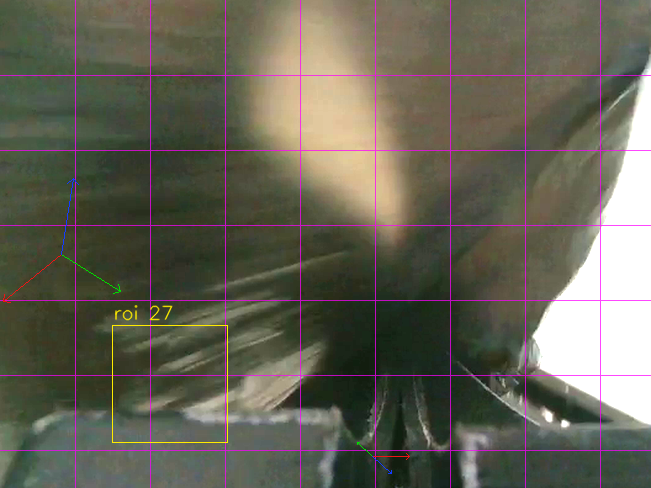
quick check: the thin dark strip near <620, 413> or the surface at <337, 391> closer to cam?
the surface at <337, 391>
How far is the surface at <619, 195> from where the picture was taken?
about 28.7 centimeters
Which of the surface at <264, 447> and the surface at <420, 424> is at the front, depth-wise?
the surface at <264, 447>
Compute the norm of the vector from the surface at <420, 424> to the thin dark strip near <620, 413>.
about 30.6 centimeters
